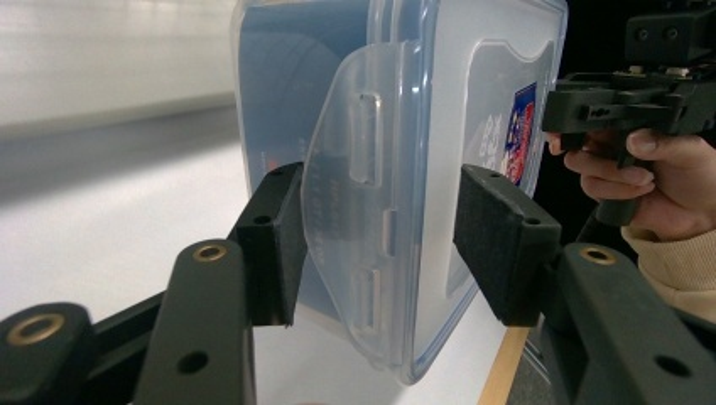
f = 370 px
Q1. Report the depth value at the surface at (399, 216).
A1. 102 mm

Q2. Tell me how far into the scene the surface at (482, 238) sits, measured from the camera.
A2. 96 mm

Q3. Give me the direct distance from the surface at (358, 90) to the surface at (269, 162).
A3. 54 mm

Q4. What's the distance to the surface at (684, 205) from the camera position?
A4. 268 mm

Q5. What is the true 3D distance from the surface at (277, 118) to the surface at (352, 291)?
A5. 63 mm

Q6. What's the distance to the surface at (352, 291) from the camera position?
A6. 122 mm

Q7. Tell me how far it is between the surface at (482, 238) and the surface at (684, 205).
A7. 270 mm

